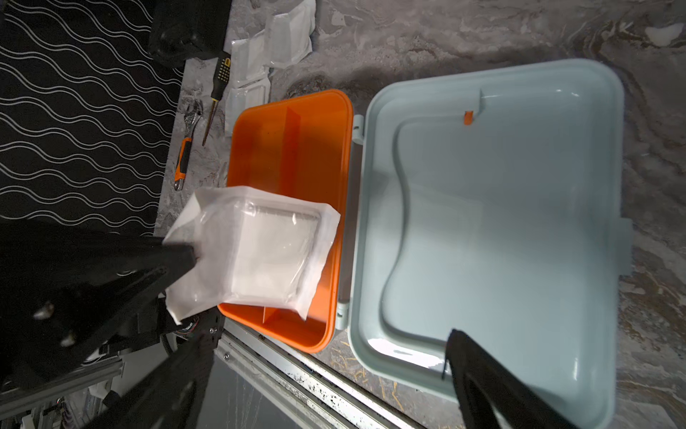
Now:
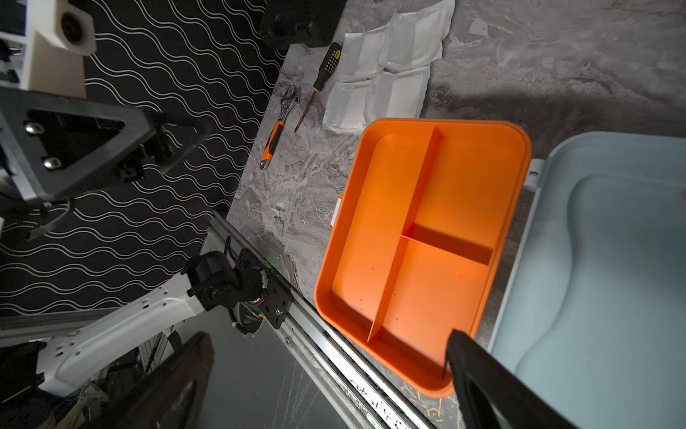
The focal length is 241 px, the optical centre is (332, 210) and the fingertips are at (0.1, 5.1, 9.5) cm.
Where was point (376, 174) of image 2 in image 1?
[253, 163]
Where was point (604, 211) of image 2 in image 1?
[417, 149]
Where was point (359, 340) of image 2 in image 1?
[259, 325]
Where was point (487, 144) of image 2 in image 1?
[326, 113]
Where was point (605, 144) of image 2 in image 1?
[406, 92]
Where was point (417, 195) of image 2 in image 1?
[285, 172]
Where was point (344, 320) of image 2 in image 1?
[246, 311]
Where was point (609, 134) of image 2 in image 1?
[402, 83]
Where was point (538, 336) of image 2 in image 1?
[387, 273]
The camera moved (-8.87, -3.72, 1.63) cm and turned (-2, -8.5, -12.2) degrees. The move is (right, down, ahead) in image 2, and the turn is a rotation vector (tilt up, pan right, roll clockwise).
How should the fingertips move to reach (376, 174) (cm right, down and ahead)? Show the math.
Match in image 1: (253, 163)
Lens distortion: small
With the camera's turn undone = (253, 163) rotated by (2, 8.5, 12.2) degrees = (302, 144)
Disparity in x = 302 - 376 = -74 px
Pixels from centre = 302 - 332 = -30 px
Depth = (focal length * move right - pixels from centre * move ahead) / disparity = (241 * (-8.87) - (-30) * 1.63) / (-74) = (-2137.67 - (-48.9)) / (-74) = -2088.77 / (-74) = 28.2 cm
Right of the camera ~ 5.2 cm
Down from the camera ~ -3.9 cm
From the fingertips = (right, down, depth) - fingertips = (5.2, -3.9, 28.2) - (0.1, 5.1, 9.5) = (5.1, -9.0, 18.7) cm
Would the fingertips close on that exact spot? no
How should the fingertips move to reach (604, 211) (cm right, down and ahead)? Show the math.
Match in image 1: (417, 149)
Lens distortion: small
With the camera's turn undone = (417, 149) rotated by (2, 8.5, 12.2) degrees = (474, 160)
Disparity in x = 474 - 604 = -130 px
Pixels from centre = 474 - 332 = 142 px
Depth = (focal length * move right - pixels from centre * move ahead) / disparity = (241 * (-8.87) - 142 * 1.63) / (-130) = (-2137.67 - 231.46) / (-130) = -2369.13 / (-130) = 18.2 cm
Right of the camera ~ 20.7 cm
Down from the camera ~ 0.1 cm
From the fingertips = (right, down, depth) - fingertips = (20.7, 0.1, 18.2) - (0.1, 5.1, 9.5) = (20.6, -5.0, 8.7) cm
Would the fingertips close on that exact spot? no
